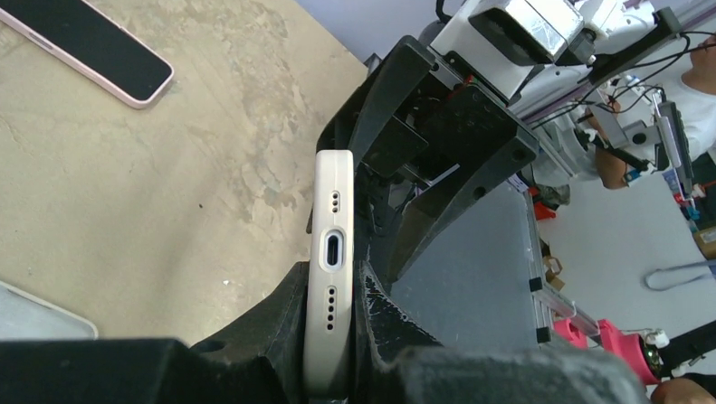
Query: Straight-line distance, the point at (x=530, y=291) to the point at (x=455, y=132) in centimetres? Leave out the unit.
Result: 70.1
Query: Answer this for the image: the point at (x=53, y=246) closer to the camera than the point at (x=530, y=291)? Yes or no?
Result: Yes.
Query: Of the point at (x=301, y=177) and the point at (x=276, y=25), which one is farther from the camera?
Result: point at (x=276, y=25)
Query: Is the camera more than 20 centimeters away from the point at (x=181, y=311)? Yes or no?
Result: Yes.
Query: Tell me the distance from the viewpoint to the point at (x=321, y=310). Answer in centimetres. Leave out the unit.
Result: 9.8
